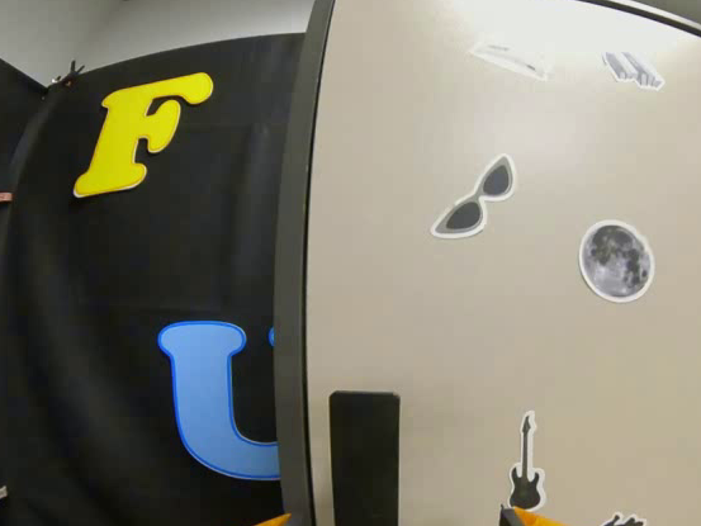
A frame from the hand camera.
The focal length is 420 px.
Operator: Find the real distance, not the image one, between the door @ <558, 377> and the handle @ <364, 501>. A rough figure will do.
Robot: about 12 centimeters
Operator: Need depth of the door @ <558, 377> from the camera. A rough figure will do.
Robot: about 17 centimeters
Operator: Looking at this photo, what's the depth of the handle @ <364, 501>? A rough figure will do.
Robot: about 17 centimeters
